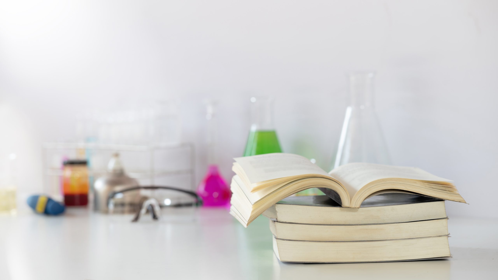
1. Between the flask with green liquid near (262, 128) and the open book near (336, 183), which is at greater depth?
The flask with green liquid.
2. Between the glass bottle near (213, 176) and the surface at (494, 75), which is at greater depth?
The glass bottle near (213, 176).
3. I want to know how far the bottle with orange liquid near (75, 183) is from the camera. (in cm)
106 centimetres.
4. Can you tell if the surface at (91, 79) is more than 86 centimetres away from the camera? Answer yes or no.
Yes.
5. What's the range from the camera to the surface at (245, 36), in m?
1.06 metres.
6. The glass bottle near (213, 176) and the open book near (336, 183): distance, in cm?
41 centimetres.
